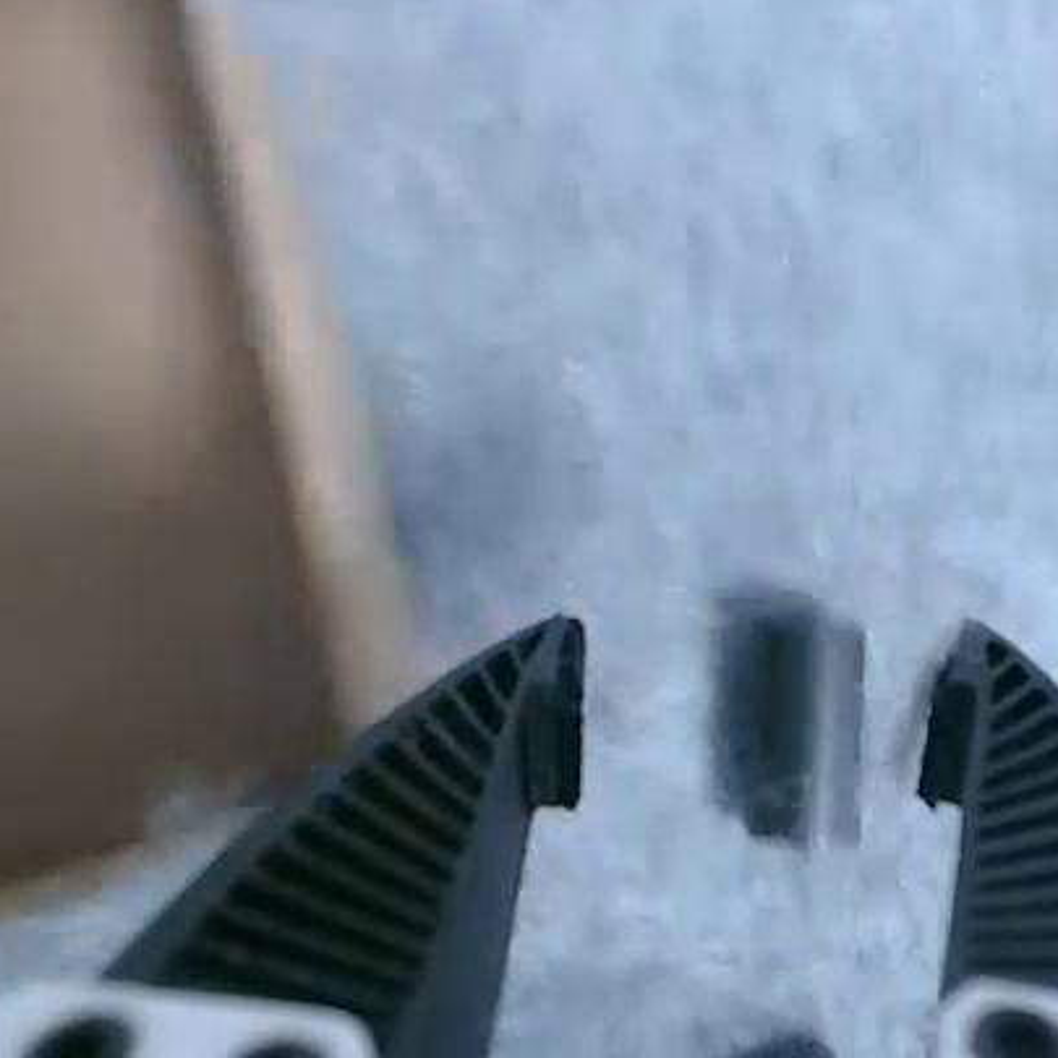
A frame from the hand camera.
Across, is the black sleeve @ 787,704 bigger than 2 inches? No.
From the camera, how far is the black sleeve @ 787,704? 19.1 centimeters.
